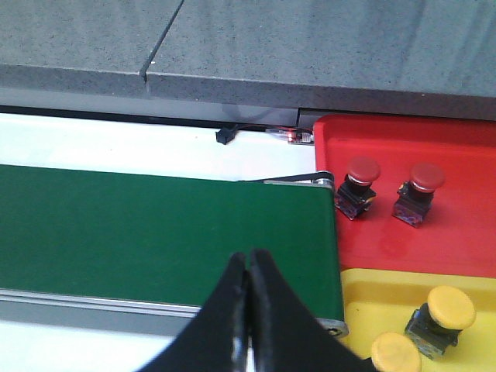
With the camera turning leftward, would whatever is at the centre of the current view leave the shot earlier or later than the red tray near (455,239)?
later

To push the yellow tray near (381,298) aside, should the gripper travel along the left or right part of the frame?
right

